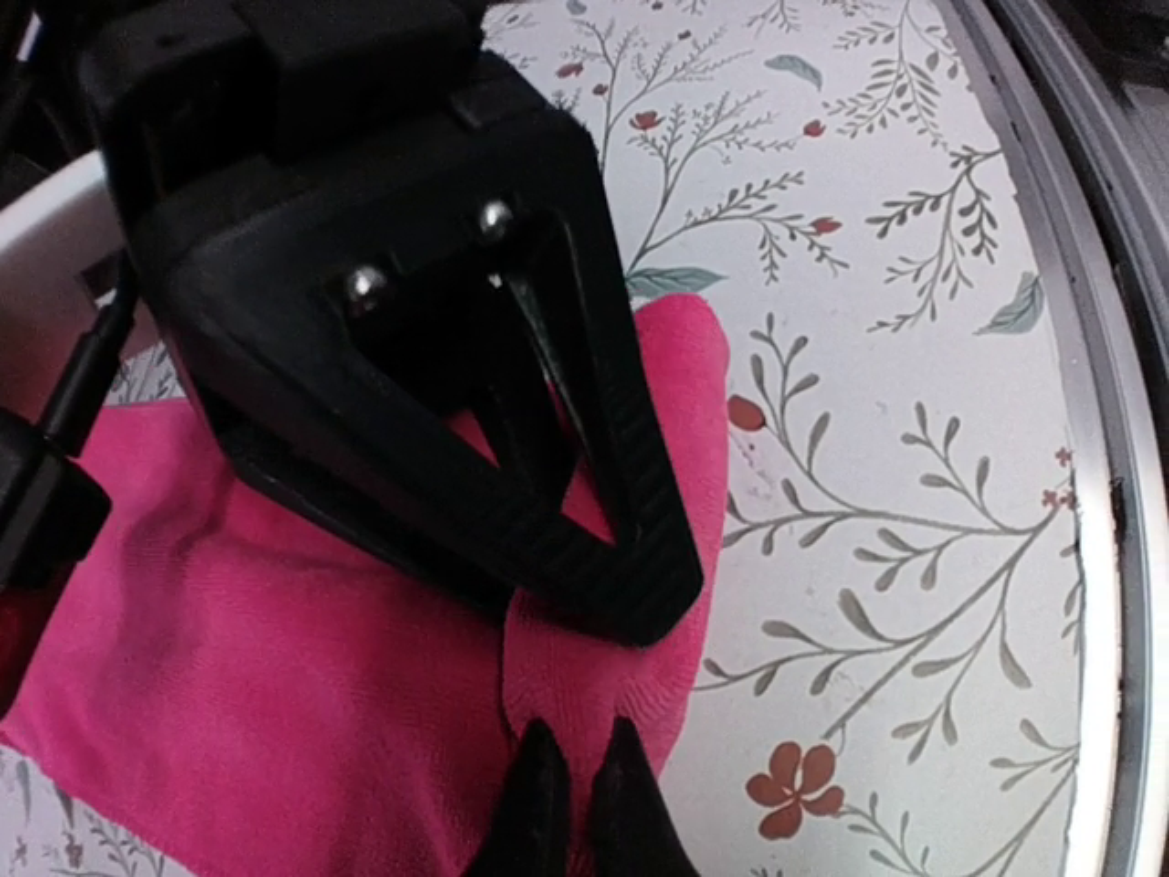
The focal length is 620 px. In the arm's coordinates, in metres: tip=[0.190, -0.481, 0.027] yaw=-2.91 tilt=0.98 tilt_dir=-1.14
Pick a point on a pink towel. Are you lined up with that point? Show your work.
Pink towel: at (265, 702)
Spot straight below the gripper: (580, 745)
Error right in the picture ≈ -0.074 m
Error up in the picture ≈ 0.004 m
Picture right, in the arm's axes = (cos(yaw), sin(yaw)) = (cos(-2.91), sin(-2.91)) = (-0.973, -0.230)
Picture up, in the arm's axes = (-sin(yaw), cos(yaw)) = (0.230, -0.973)
Move = error right × picture right + error up × picture up = -0.074 × (-0.973, -0.230) + 0.004 × (0.230, -0.973) = (0.073, 0.013) m
New position = tip + move = (0.190, -0.481) + (0.073, 0.013) = (0.263, -0.468) m
Distance to move = √(0.073² + 0.013²) = 0.074 m
Lined up (within 0.02 m)? 0.074 ≥ 0.02, so no
